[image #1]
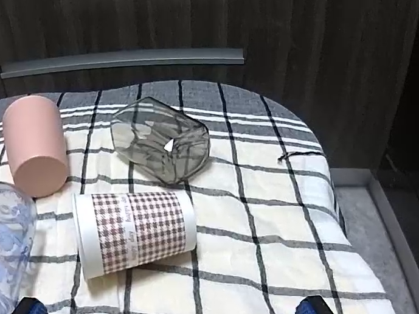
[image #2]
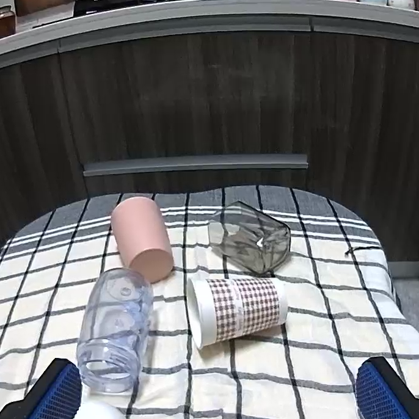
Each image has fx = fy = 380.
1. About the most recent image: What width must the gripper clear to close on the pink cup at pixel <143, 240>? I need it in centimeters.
6.8
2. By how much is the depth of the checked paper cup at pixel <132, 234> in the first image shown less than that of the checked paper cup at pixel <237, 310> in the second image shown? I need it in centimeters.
8.2
